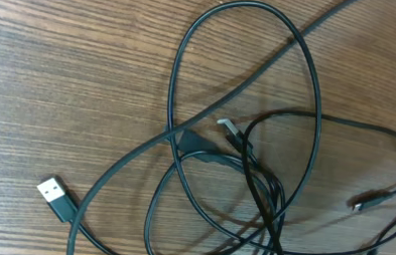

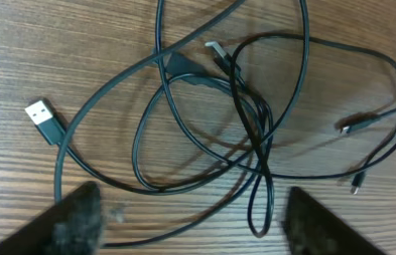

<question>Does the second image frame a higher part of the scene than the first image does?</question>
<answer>no</answer>
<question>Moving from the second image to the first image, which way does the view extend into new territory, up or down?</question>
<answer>up</answer>
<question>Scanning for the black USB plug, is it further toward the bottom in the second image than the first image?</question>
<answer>no</answer>
